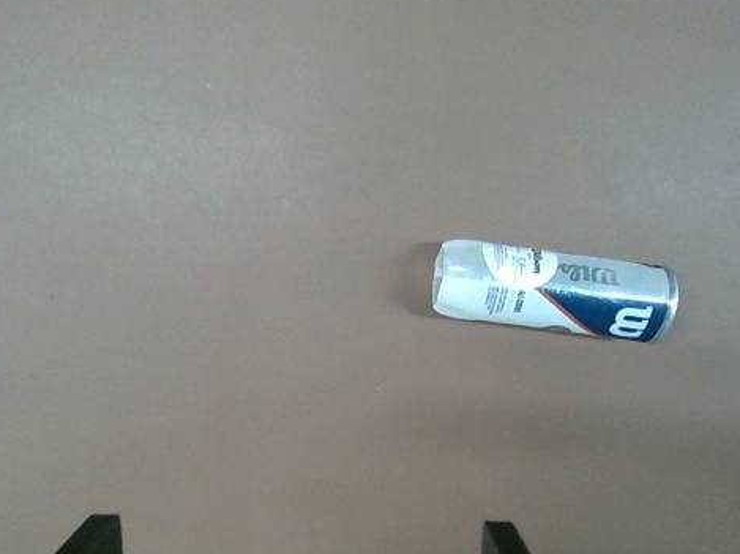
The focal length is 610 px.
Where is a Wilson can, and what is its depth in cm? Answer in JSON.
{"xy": [502, 284], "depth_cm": 55.1}
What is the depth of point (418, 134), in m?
0.60
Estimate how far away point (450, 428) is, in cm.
65.0
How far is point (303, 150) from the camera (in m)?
0.61
